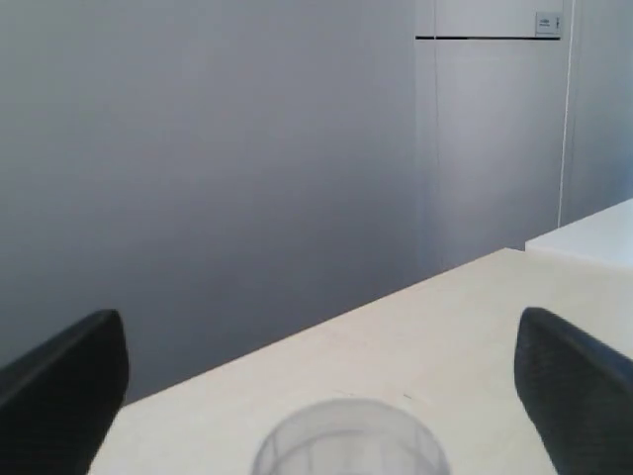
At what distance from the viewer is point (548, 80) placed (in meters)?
1.50

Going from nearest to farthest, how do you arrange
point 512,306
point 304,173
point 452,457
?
point 452,457
point 512,306
point 304,173

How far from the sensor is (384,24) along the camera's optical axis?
1.04 metres

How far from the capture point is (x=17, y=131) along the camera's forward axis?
66.1cm

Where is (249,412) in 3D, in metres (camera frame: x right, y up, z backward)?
(-0.063, -0.191, -0.475)

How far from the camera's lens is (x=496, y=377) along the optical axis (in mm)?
501

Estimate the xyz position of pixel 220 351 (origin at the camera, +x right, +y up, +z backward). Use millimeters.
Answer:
(-175, -252, -904)

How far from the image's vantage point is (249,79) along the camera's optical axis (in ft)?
2.81

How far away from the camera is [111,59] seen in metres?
0.71

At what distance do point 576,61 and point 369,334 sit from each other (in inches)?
55.02

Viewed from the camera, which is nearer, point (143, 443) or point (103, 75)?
point (143, 443)

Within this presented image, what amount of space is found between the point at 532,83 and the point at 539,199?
37.1 cm

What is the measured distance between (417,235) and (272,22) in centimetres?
63.0

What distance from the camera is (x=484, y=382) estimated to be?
49.5 cm

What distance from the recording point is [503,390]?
480 millimetres

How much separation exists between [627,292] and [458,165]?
2.225 feet

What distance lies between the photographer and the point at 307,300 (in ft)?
3.33

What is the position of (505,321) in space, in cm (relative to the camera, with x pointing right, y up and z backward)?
(24.0, -13.3, -61.6)

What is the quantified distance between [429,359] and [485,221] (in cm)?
96.8

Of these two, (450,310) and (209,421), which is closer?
(209,421)

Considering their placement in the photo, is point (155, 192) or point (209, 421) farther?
point (155, 192)

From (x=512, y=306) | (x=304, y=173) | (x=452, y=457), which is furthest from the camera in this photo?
(x=304, y=173)

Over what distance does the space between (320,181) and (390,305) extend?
37.2cm
